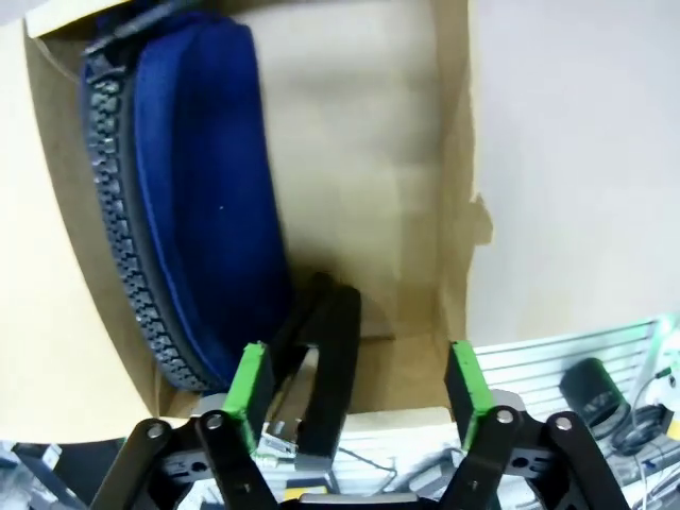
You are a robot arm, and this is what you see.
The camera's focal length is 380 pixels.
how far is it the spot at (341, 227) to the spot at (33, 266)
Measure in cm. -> roughly 17.8 cm
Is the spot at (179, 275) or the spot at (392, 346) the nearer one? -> the spot at (179, 275)
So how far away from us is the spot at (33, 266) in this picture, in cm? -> roughly 14.8 cm
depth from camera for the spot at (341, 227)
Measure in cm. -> roughly 23.8 cm
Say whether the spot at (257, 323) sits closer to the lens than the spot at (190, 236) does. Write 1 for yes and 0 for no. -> 0
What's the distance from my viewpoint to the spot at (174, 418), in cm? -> roughly 20.5 cm
